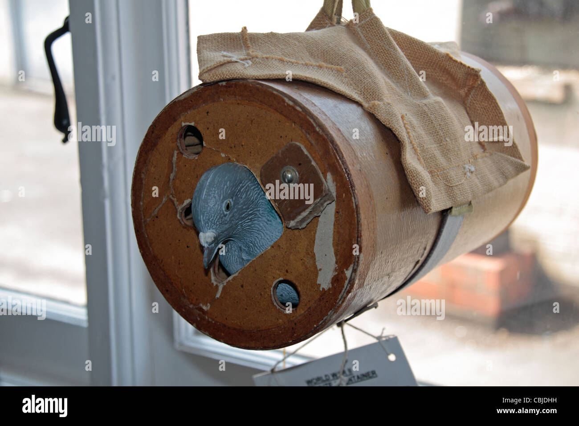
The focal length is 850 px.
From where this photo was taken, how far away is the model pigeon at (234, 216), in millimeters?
about 439 millimeters
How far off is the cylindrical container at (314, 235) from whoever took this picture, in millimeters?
about 422 millimeters
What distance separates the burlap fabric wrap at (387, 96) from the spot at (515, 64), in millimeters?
about 254 millimeters
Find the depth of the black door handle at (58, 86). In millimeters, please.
about 652 millimeters
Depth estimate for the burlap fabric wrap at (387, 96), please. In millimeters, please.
about 453 millimeters
